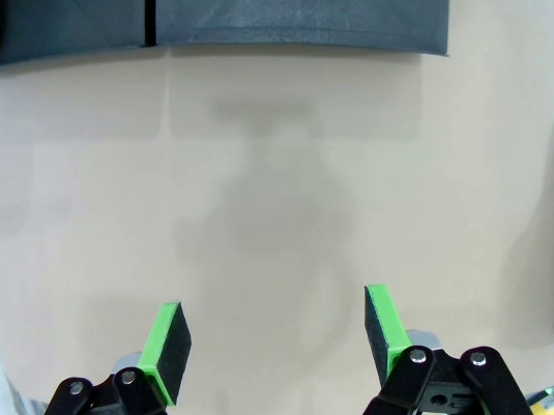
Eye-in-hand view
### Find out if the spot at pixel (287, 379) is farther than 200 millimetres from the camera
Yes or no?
yes

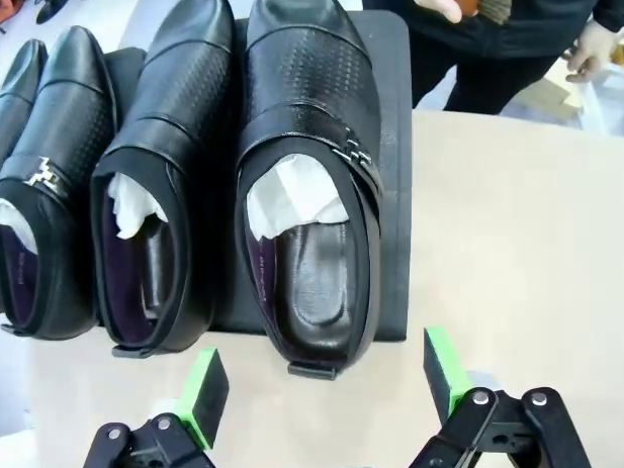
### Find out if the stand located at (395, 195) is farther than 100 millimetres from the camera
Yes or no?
yes

